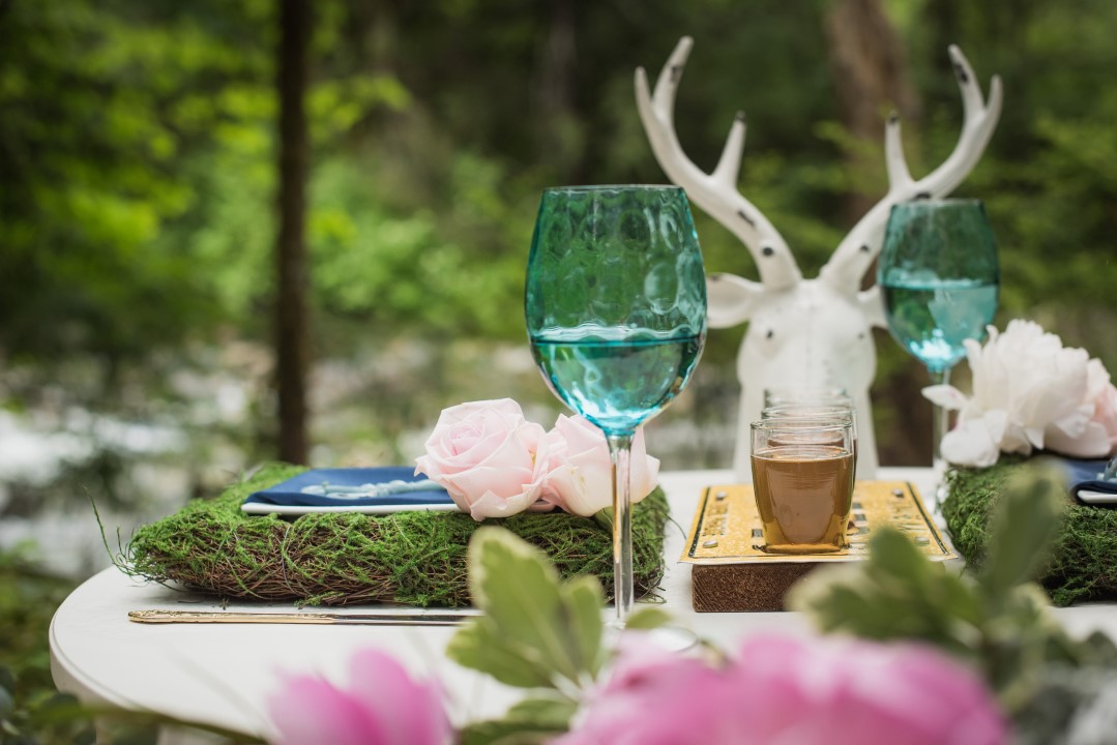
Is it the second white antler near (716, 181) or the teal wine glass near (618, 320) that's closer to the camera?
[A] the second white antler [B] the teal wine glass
[B] the teal wine glass
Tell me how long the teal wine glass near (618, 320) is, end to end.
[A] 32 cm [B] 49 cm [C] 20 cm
[C] 20 cm
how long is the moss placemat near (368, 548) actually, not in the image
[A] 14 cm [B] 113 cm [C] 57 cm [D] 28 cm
[D] 28 cm
